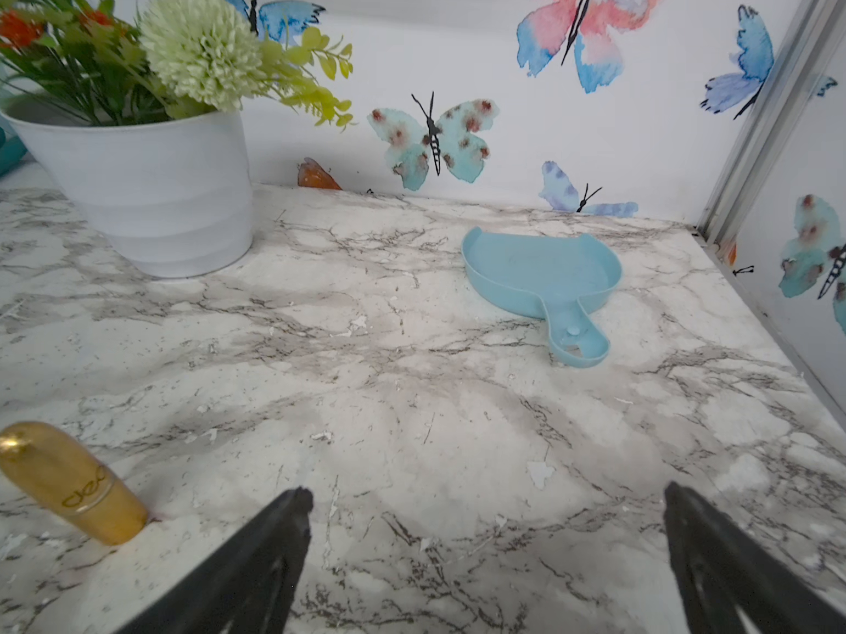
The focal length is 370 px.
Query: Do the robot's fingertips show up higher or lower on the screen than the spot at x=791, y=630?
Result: higher
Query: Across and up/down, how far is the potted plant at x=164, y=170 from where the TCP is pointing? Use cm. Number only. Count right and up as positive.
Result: (-20.9, +5.1)
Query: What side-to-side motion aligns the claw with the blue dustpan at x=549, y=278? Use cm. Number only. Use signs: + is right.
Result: +6.1
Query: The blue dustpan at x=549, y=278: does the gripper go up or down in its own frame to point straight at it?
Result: down
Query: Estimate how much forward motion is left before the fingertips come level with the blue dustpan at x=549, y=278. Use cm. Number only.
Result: 23.8
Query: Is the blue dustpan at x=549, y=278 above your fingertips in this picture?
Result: yes
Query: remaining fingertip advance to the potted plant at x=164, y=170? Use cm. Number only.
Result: 19.1
